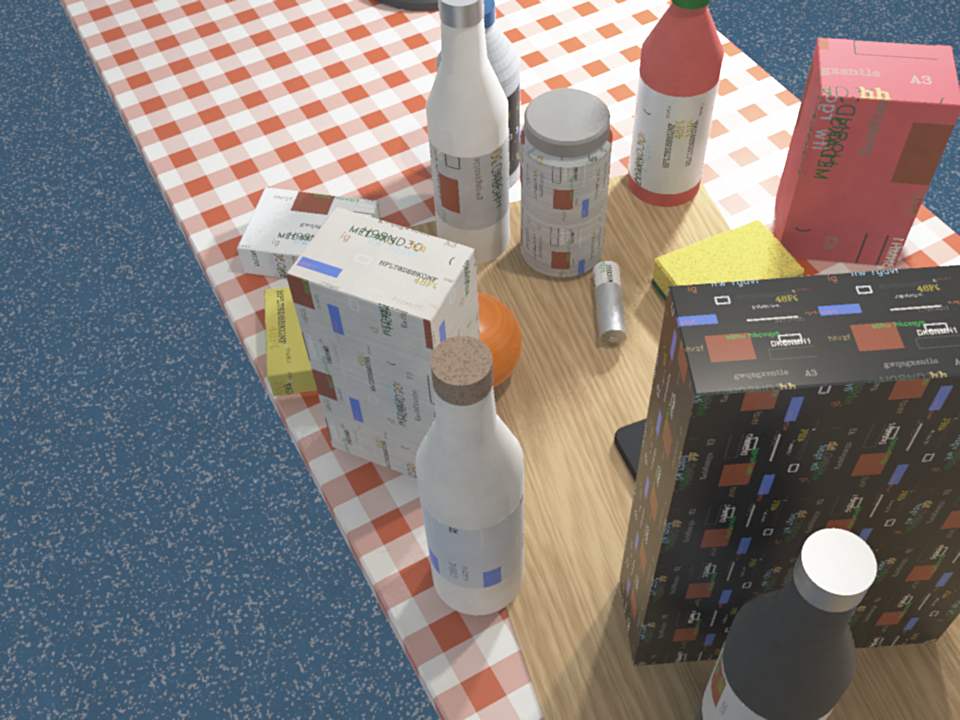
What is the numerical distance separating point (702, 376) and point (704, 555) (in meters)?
0.145

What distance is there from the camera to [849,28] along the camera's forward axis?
2.513m

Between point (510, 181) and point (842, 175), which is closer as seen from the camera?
point (842, 175)

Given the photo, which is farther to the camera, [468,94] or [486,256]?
[486,256]

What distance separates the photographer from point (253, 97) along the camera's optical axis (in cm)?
98.9

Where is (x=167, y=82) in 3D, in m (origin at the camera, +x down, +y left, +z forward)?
(-0.269, 0.303, 1.007)

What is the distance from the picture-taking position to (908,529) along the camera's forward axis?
516mm

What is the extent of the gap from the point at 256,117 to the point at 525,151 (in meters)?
0.338

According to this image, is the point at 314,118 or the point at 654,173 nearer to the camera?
the point at 654,173

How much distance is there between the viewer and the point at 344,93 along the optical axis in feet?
3.241

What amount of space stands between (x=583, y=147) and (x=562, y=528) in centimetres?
26.4

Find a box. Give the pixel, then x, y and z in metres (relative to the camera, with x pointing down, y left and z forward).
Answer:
(380,329), at (-0.018, 0.057, 0.599)

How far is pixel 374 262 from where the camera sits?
600 mm

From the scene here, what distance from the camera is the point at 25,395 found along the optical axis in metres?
1.928

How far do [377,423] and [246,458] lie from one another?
119.7 centimetres

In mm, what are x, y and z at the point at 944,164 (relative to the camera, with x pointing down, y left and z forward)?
(-418, -992, 2217)

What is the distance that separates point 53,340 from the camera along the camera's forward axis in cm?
200.5

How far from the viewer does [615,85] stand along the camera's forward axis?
0.981 m
